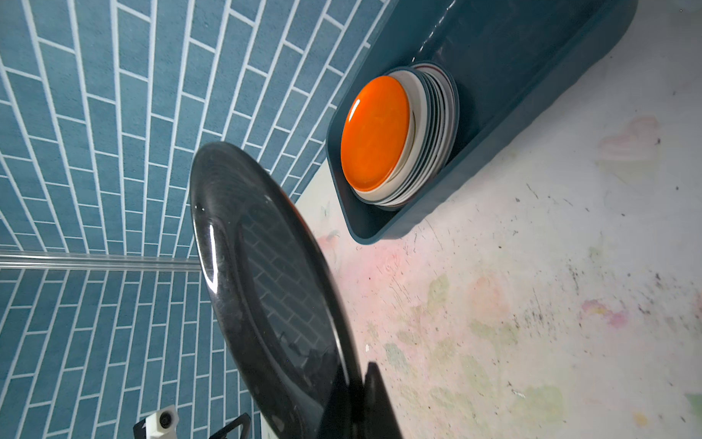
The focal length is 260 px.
Q: How do pixel (605, 75) and pixel (363, 291) compare, which is closer to the camera?
A: pixel (605, 75)
Q: How do pixel (181, 140) and pixel (547, 166) compare, which is closer to the camera?
A: pixel (547, 166)
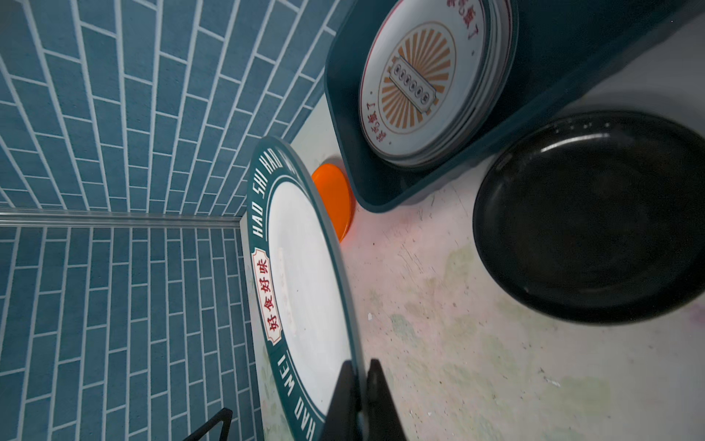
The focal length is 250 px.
Q: How do pixel (189, 382) and pixel (404, 193) compare, which is closer to the camera?
A: pixel (404, 193)
Q: How do pixel (594, 401) and pixel (414, 268) compare, which is closer to the camera?
A: pixel (594, 401)
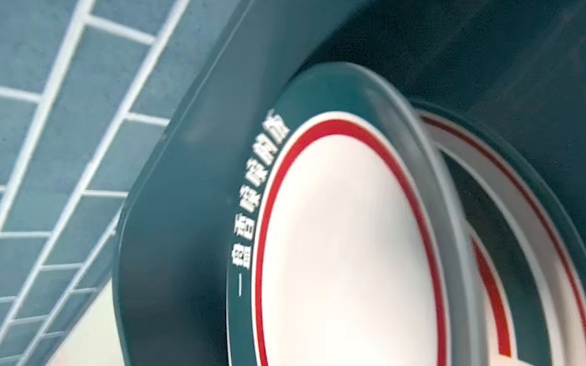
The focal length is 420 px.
Q: How do pixel (505, 75) and pixel (127, 282) compare, which is closer to the camera?
A: pixel (505, 75)
Q: How do pixel (393, 197) and pixel (166, 104) compare, which is closer to the camera?
A: pixel (393, 197)
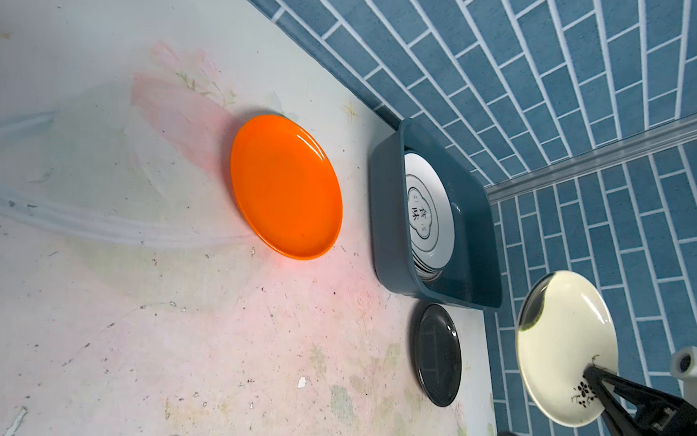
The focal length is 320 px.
Q: How do pixel (673, 264) and pixel (111, 132) compare, which is closer to the camera?
A: pixel (111, 132)
Q: How do pixel (671, 265) and pixel (67, 166) compare, which is closer to the camera?
A: pixel (67, 166)
